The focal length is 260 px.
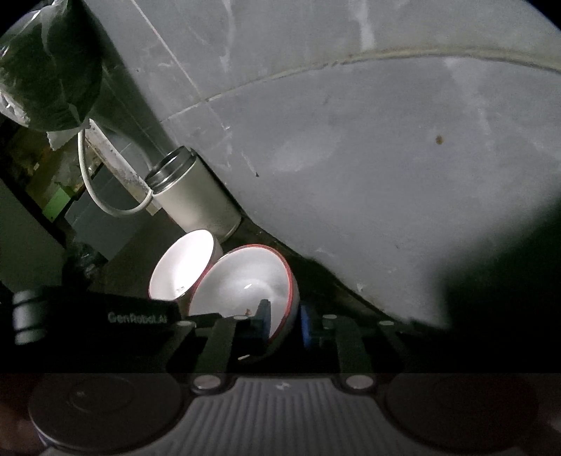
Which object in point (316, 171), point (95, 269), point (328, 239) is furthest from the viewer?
point (95, 269)

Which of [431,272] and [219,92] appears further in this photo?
[219,92]

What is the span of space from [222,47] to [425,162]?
0.07m

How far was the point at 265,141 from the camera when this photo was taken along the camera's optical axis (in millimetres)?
104

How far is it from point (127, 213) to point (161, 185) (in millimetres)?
422

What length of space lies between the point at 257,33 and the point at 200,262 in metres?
0.21

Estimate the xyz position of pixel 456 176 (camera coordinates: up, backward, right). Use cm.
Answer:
(1.3, -4.4, 3.5)

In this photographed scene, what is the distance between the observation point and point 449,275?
7.0cm

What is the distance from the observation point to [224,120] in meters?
0.12

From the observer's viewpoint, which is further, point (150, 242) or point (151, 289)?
point (150, 242)

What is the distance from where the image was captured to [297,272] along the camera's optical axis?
0.646 feet

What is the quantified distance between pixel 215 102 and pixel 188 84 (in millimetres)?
27

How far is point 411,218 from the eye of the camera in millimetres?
67

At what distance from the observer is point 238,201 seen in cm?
26.0

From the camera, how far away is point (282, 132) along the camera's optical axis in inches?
3.46

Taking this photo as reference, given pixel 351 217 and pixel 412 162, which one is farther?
pixel 351 217

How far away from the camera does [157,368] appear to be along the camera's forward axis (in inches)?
2.31

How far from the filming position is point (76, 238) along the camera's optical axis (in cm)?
140.3

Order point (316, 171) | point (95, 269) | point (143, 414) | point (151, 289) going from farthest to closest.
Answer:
1. point (95, 269)
2. point (151, 289)
3. point (316, 171)
4. point (143, 414)

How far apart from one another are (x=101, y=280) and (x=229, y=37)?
509mm

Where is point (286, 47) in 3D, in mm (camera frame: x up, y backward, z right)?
(47, -51, 1)

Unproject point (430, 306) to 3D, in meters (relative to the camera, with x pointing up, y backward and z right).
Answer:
(-0.027, -0.095, 0.061)

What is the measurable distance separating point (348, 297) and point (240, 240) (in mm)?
137
